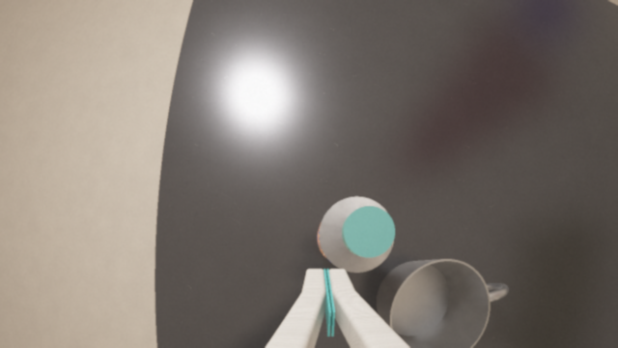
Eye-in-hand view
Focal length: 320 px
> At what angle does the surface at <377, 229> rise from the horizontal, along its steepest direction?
about 0°
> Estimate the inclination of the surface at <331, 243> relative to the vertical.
about 24°
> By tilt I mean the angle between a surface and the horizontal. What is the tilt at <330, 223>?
about 66°
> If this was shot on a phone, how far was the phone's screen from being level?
about 13°
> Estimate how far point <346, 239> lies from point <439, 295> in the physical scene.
about 21.5 centimeters
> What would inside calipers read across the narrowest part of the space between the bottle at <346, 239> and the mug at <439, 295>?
about 3.2 centimeters
